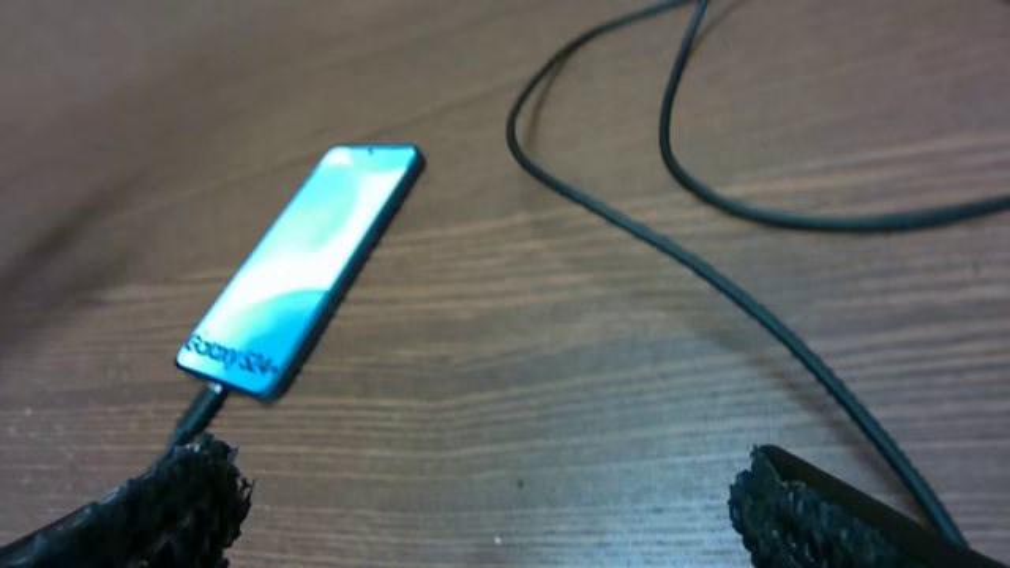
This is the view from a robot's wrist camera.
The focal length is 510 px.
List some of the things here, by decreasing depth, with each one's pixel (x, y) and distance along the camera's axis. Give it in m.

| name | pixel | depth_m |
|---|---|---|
| smartphone | [259, 332] | 0.245 |
| black cable | [207, 403] | 0.232 |

